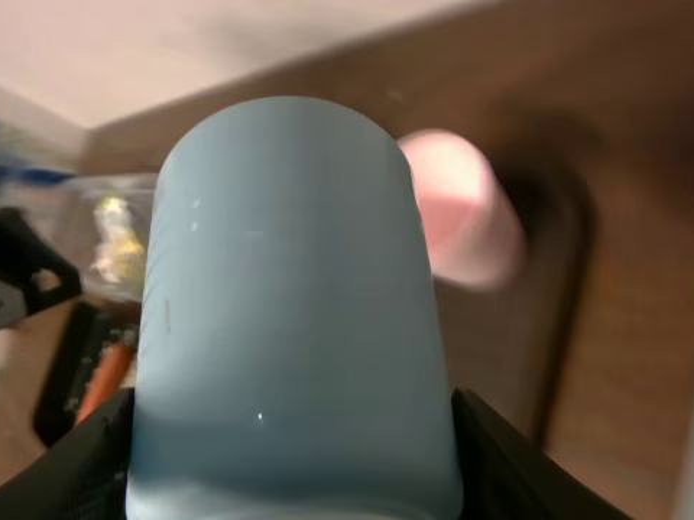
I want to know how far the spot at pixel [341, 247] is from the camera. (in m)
0.085
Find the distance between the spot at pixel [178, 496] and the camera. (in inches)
2.7
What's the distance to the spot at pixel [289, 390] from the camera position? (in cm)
7.2
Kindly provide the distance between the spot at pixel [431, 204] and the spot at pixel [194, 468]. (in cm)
25.3
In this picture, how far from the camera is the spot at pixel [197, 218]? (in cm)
9.0
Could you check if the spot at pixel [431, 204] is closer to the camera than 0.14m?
No
